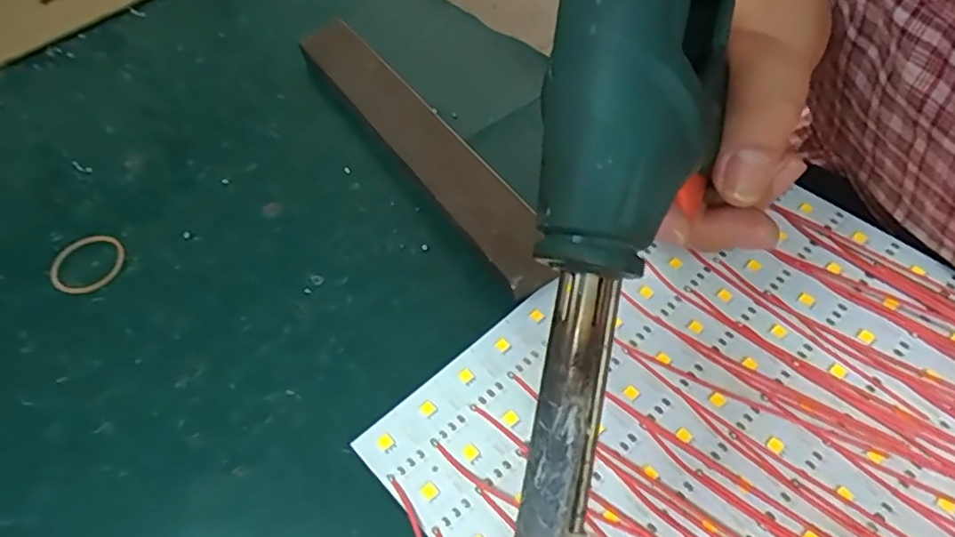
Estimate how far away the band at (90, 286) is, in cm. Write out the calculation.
Opposite edges: (51, 283), (124, 246)
True size: about 3.7 cm
Size in the image = sqrt((124 - 51)^2 + (283 - 246)^2) = 82 px
Focal length: about 640 px
Distance from the camera = focal length * true size / size in the image = 640 * 3.7 / 82 = 28.9 cm
